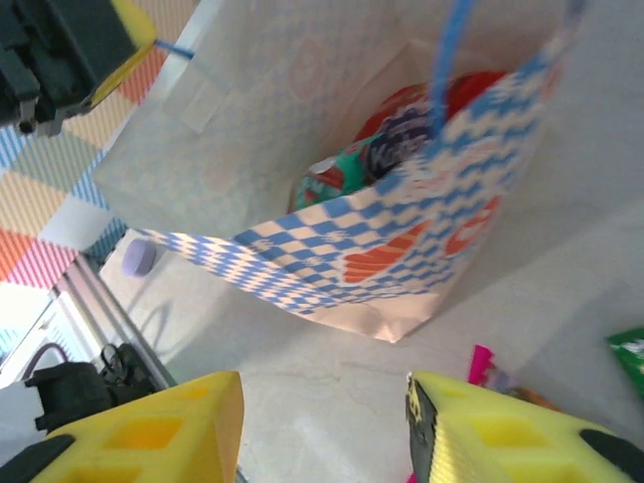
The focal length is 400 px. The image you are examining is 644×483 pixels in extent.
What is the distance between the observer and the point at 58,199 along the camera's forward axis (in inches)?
23.87

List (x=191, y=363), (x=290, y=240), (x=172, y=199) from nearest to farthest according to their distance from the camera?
(x=290, y=240) → (x=172, y=199) → (x=191, y=363)

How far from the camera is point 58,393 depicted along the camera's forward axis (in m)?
0.40

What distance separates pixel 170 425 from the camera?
0.07 metres

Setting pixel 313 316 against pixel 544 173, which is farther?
pixel 544 173

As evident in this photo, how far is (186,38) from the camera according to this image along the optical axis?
281 mm

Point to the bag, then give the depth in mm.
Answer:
(392, 252), 223 mm

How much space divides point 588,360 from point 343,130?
12.54 inches

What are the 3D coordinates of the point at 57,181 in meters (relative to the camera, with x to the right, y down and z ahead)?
(-0.391, -0.092, 0.591)

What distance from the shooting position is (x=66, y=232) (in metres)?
0.65

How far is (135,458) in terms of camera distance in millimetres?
62

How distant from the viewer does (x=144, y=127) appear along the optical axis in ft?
0.93

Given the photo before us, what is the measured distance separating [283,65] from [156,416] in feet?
1.10

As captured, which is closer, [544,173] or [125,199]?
[125,199]

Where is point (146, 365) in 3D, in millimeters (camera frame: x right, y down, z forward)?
(-234, 168, 537)

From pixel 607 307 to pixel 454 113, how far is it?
21.5 centimetres

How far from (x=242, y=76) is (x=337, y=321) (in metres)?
0.23

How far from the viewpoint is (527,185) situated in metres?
0.39
